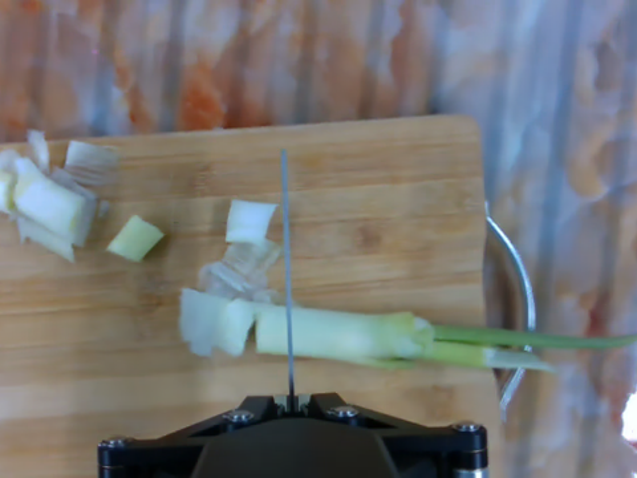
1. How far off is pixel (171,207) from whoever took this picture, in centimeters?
Looks like 34.8 centimeters.
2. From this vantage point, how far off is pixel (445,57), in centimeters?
Its depth is about 37.3 centimeters.
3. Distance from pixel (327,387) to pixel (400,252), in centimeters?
Somewhere around 9.0 centimeters.
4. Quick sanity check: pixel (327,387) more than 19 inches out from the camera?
No
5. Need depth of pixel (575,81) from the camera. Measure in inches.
About 14.9 inches.
